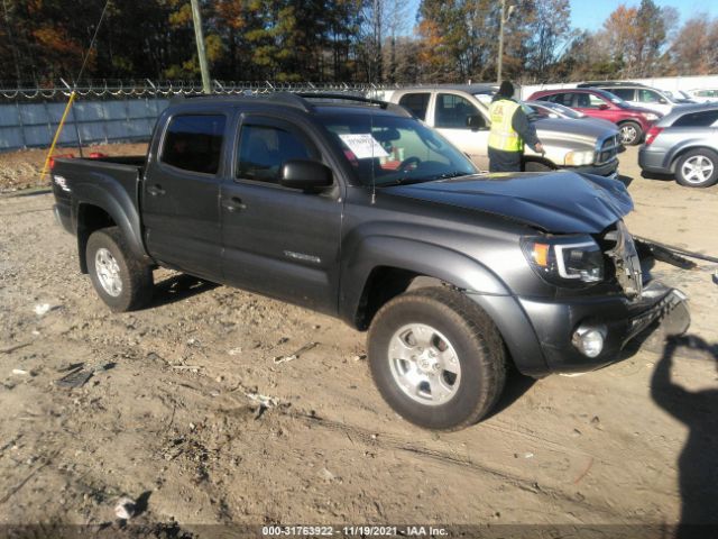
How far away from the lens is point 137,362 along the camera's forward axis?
4.05 metres

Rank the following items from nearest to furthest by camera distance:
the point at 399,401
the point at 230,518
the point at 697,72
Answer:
the point at 230,518
the point at 399,401
the point at 697,72

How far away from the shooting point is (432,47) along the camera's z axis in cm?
5744

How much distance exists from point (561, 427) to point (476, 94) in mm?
6791

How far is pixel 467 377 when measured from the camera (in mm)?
2854

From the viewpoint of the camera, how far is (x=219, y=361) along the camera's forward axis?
404cm

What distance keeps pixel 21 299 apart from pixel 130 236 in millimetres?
1746

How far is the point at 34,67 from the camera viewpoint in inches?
1364

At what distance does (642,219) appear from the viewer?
25.8 ft

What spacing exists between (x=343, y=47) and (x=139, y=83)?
676 inches

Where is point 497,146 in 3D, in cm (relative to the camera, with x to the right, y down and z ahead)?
(183, -162, 712)

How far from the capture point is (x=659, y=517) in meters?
2.46

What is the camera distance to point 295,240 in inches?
137

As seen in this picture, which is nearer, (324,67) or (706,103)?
(706,103)

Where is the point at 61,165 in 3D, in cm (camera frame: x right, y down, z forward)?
(-285, -99, 517)

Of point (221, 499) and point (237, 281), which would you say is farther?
point (237, 281)

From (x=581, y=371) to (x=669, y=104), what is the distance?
1884cm

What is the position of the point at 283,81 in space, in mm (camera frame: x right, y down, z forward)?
(-6067, -15055, 43219)

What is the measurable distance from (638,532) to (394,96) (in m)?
8.03

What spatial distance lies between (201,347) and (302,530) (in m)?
2.16

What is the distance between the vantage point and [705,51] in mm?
69500

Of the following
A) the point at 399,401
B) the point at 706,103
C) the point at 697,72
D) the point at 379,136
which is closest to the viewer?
the point at 399,401

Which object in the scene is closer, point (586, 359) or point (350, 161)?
point (586, 359)
